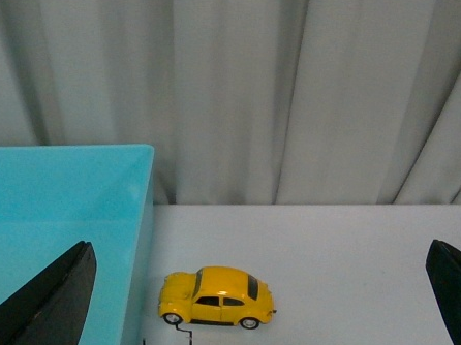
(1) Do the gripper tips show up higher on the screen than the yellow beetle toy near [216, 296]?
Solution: yes
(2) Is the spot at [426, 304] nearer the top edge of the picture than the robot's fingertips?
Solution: no
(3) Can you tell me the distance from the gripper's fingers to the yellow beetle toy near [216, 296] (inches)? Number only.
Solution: 10.9
